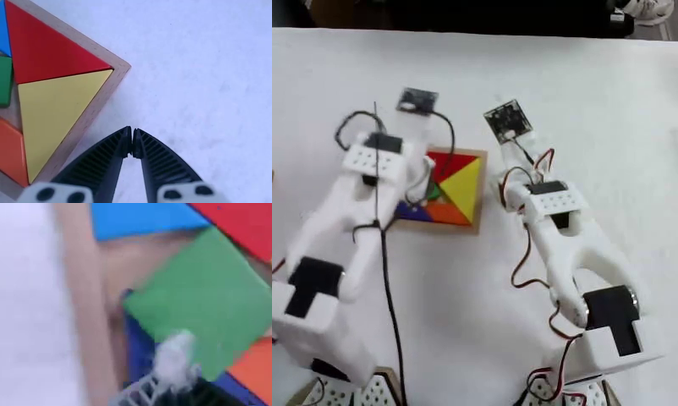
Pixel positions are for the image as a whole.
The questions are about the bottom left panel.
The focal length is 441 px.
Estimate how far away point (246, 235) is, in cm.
13.4
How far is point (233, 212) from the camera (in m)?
0.133
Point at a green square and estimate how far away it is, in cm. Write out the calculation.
Pixel: (203, 302)
Opposite edges: (166, 263), (247, 349)
Size in the image = √((247 - 166)² + (349 - 263)²) = 118 px
Real size ≈ 3.7 cm
Distance = focal length × real size / size in the image = 441 × 3.7 / 118 = 13.8 cm
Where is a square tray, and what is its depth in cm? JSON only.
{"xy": [63, 217], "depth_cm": 13.9}
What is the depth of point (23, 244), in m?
0.143
